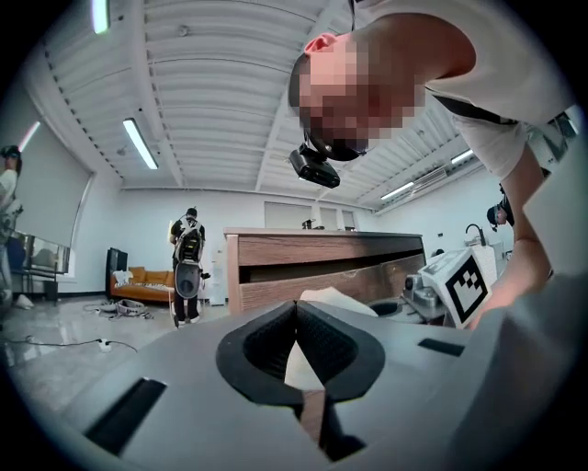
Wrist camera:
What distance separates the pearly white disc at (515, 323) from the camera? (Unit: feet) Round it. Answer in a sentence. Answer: I don't see any pearly white disc in this image.
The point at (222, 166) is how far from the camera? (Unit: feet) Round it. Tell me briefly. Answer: Approximately 9 ft.
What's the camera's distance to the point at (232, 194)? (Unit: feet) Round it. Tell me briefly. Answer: Estimated at 11 ft.
